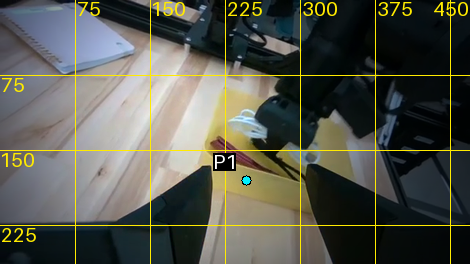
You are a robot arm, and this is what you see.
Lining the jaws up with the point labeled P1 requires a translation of 0 millimetres left and 87 millimetres down.
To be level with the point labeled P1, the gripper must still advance 142 millimetres.
